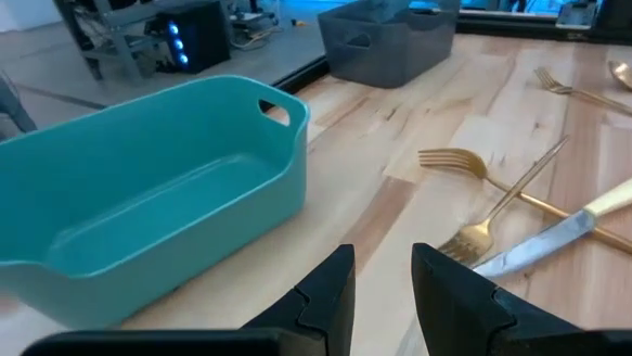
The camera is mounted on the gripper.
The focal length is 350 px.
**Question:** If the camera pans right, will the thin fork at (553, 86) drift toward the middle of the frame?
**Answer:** Yes.

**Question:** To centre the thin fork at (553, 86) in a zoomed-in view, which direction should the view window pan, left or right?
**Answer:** Right.

